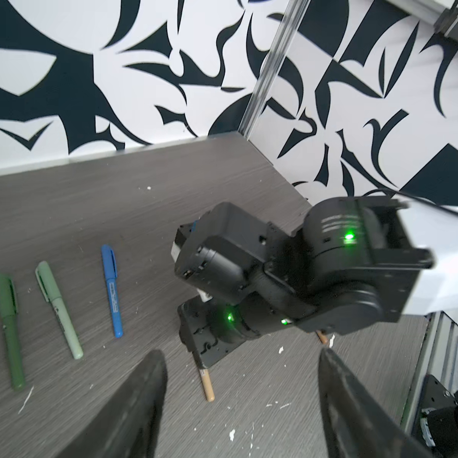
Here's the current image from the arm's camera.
Which side of the image centre is crowded by the blue pen at (x=108, y=255), left or right?
Left.

If you kept only the pixel columns with index above width / 2, would the blue pen at (x=108, y=255) still be visible?
No.

